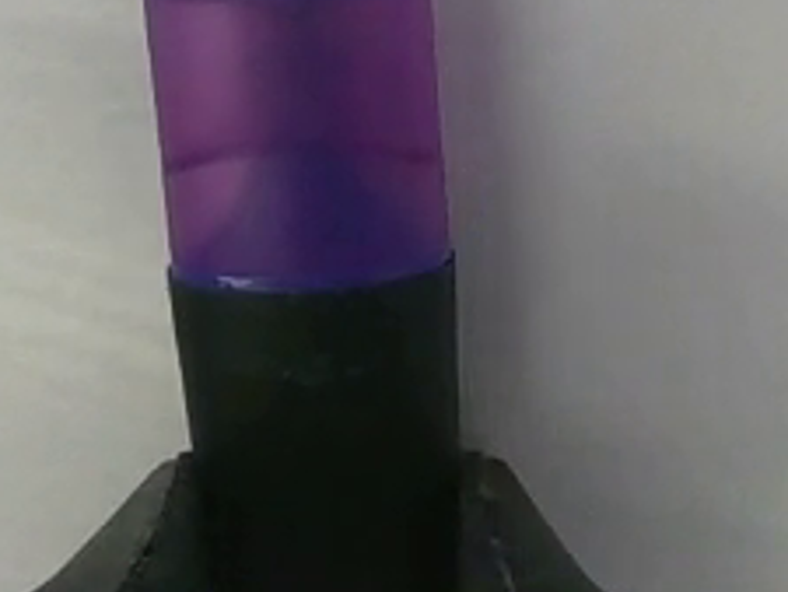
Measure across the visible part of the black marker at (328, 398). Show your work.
Real span: about 2.6 cm
Opposite edges: (192, 410), (457, 388)
Span in the image = sqrt((457 - 192)^2 + (410 - 388)^2) = 266 px
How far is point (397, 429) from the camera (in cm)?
13.2
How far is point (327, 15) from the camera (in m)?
0.117
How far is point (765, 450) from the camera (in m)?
0.144
